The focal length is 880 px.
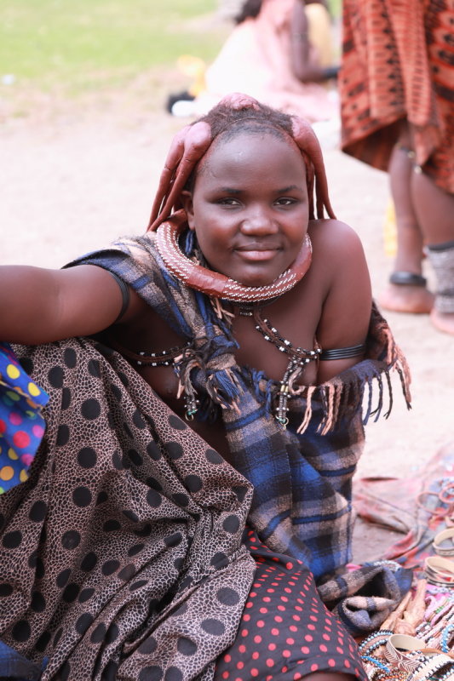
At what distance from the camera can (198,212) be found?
201 centimetres

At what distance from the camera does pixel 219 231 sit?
6.43 ft

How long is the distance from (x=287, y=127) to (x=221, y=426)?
73cm

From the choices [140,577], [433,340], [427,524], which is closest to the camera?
[140,577]

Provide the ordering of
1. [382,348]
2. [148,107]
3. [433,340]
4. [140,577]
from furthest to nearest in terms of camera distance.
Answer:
[148,107], [433,340], [382,348], [140,577]

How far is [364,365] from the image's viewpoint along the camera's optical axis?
7.27ft

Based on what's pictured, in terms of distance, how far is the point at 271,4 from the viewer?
717cm

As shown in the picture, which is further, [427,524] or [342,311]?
[427,524]

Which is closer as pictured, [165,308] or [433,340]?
[165,308]

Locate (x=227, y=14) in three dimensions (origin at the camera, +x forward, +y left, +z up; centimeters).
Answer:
(1625, 0, 601)

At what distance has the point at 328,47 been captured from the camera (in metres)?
7.90

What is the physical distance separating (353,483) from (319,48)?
553 cm

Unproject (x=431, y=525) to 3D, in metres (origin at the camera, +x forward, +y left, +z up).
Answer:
(2.83, -0.65, -0.59)

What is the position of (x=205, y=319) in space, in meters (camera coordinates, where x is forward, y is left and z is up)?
(2.06, 0.05, 0.05)

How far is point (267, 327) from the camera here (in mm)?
2143

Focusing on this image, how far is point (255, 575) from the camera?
1.96 metres

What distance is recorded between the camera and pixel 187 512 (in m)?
2.04

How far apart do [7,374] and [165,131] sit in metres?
7.45

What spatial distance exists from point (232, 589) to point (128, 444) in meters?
0.39

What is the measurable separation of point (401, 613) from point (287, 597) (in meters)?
0.57

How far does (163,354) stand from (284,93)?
5.61 m

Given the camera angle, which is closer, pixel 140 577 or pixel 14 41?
pixel 140 577

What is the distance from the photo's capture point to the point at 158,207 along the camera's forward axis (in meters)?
2.16
